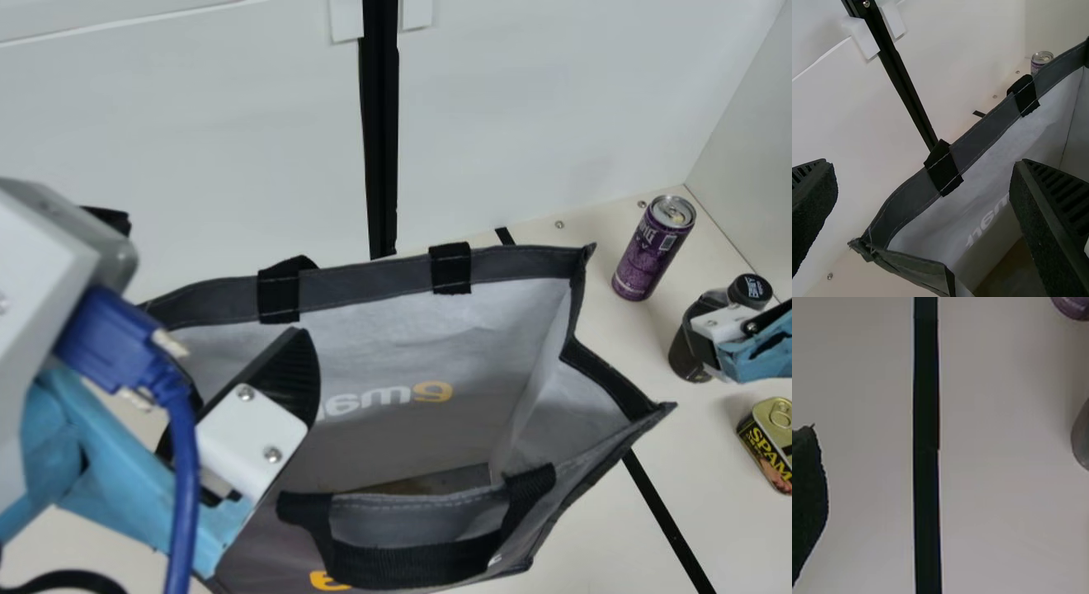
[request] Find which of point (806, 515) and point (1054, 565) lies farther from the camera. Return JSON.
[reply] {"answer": "point (1054, 565)"}
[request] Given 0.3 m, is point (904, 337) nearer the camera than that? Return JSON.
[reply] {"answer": false}
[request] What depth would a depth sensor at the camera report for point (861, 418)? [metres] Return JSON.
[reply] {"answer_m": 0.464}
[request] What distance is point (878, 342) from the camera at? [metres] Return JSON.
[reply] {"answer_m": 0.479}
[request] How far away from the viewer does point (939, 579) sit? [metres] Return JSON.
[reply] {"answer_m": 0.442}
